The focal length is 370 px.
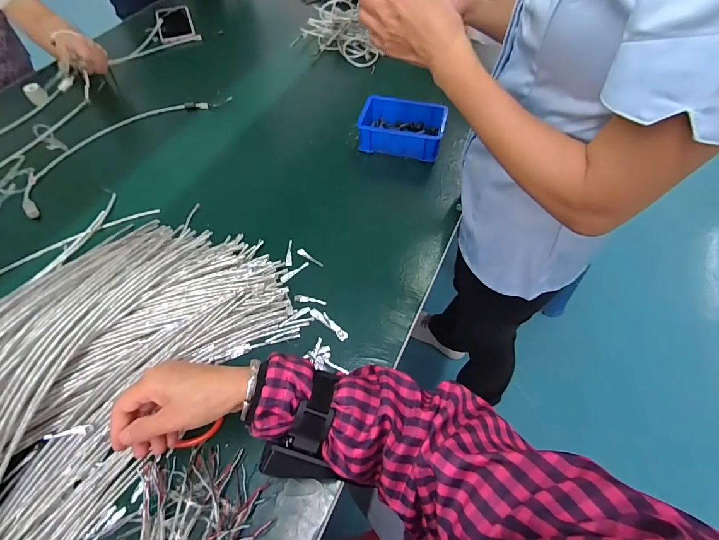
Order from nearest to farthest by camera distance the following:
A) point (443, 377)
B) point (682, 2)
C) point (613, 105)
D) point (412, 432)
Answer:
point (682, 2), point (613, 105), point (412, 432), point (443, 377)

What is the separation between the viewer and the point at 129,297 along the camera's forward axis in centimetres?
43.2

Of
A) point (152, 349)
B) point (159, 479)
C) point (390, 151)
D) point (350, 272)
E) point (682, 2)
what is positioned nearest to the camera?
point (682, 2)

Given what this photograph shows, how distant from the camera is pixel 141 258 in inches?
18.15

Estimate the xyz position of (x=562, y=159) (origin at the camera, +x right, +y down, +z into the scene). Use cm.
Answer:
(17.6, -9.5, 32.0)

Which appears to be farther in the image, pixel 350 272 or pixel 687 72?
pixel 350 272

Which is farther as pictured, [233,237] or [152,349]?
[233,237]

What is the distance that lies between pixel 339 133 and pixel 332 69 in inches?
9.29

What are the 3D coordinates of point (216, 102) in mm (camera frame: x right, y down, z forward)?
(-295, -346, 765)

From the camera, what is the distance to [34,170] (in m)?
0.66

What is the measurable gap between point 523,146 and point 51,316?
50.8 centimetres

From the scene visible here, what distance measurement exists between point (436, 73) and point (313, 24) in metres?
0.68

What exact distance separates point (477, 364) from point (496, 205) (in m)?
0.53

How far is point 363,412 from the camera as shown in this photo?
1.178ft

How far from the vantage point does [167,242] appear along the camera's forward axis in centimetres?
48.9

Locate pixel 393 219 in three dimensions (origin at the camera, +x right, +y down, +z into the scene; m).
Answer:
(0.053, -0.080, 0.584)

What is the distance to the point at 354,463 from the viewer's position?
0.34m

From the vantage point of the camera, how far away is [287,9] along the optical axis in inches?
67.11

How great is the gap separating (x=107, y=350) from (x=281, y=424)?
0.23 m

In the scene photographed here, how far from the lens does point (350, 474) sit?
1.146 feet

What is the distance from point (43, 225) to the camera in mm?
616

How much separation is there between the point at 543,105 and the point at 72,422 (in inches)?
23.95

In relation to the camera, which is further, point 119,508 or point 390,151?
point 390,151
